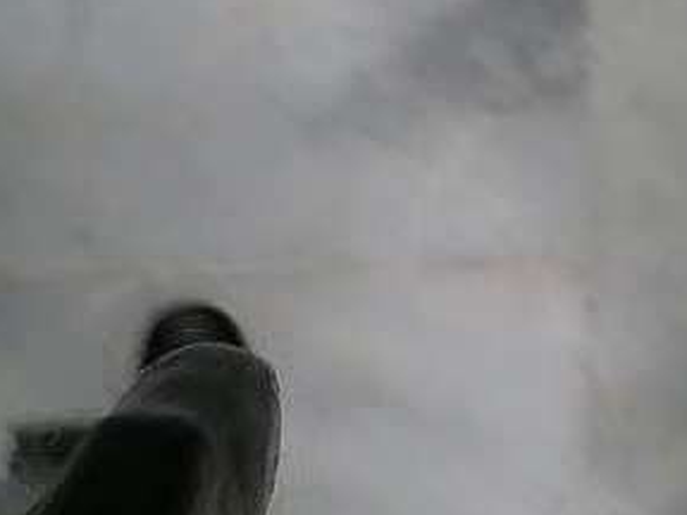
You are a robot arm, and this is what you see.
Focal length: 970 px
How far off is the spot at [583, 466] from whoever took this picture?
24.2 inches
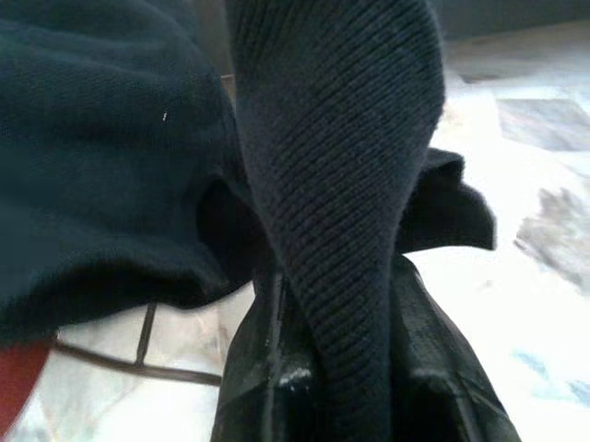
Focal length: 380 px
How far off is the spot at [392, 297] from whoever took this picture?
2.5 inches
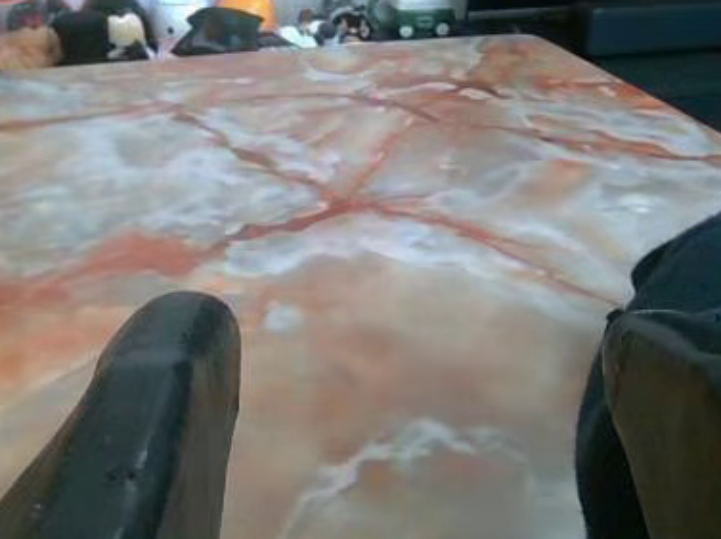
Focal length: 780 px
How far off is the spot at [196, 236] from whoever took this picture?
16.5 inches
